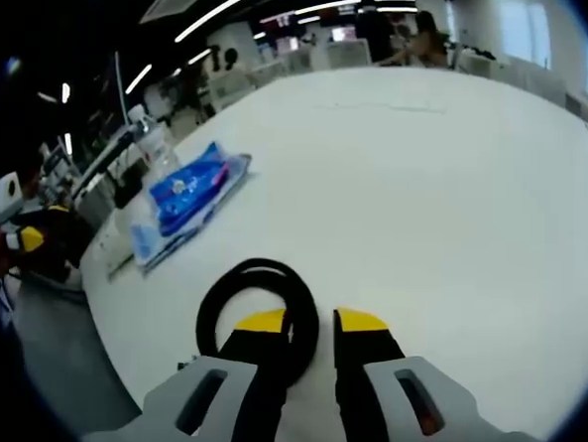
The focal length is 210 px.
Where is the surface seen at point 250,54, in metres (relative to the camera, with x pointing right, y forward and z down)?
(-0.794, 2.749, -2.877)

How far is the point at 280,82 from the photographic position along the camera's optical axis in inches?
33.04

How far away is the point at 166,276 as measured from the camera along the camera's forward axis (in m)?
0.201

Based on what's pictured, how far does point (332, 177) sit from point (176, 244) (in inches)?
7.98

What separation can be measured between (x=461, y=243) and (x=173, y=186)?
1.141 feet

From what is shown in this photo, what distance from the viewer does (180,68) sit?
9.801ft

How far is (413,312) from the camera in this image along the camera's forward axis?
11.4cm

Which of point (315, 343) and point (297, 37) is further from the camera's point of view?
point (297, 37)

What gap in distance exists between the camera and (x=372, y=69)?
2.223 ft

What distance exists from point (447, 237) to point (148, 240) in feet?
1.114

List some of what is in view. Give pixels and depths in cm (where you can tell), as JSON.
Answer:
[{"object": "packet", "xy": [190, 197], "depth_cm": 26.2}, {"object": "cable", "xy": [215, 311]}]

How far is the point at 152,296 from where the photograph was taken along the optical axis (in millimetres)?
187

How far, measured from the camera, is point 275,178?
0.865 feet

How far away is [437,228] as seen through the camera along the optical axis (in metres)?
0.148

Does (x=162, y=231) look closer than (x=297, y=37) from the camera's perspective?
Yes

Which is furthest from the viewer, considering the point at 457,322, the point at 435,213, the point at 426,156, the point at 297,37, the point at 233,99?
the point at 297,37

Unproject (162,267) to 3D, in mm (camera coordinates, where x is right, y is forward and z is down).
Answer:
(-159, 213, 56)

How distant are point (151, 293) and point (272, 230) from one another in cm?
16.1
